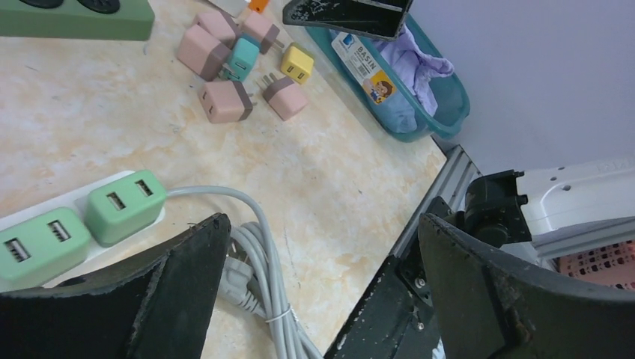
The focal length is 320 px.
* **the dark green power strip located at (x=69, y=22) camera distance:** 0.28 m.
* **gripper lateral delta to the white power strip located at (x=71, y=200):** 0.17 m left.
